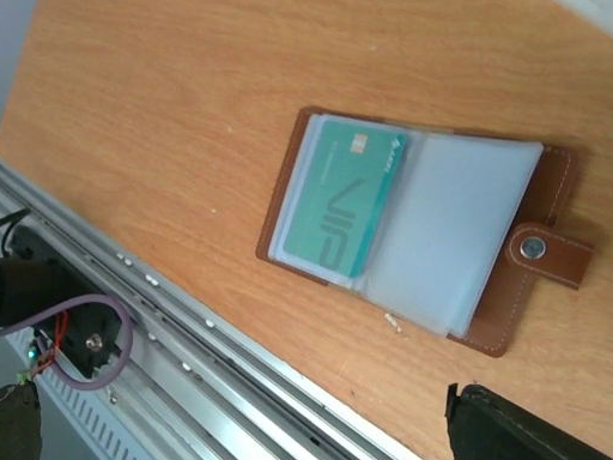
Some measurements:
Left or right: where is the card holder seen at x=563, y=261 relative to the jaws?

Right

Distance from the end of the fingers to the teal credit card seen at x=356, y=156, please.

Around 20.9 centimeters

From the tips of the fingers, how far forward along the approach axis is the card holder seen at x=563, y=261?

Around 10.9 centimeters

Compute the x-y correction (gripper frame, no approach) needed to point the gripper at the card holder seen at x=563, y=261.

Right: 13.9 centimeters; down: 2.3 centimeters

